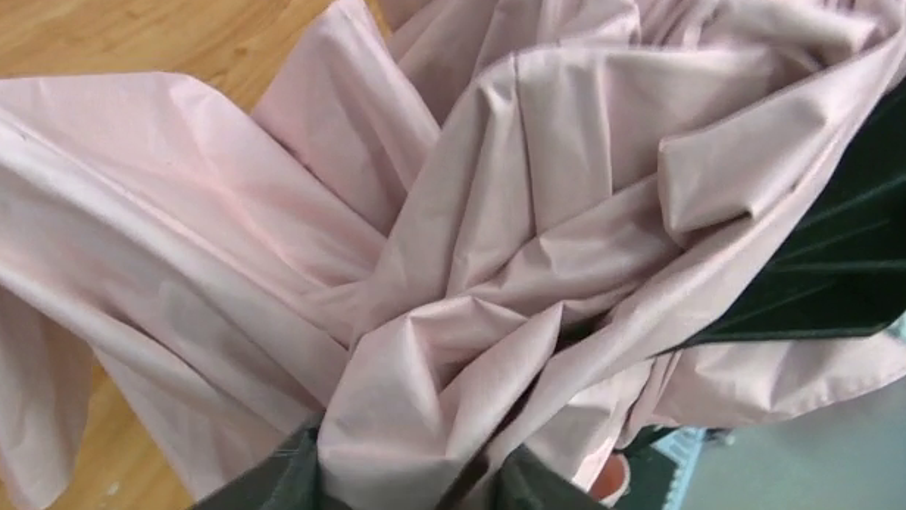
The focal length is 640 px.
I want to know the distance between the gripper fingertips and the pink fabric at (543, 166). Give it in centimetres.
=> 6.6 centimeters
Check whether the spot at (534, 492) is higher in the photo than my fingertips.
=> no
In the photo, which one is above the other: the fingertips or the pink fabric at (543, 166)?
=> the pink fabric at (543, 166)
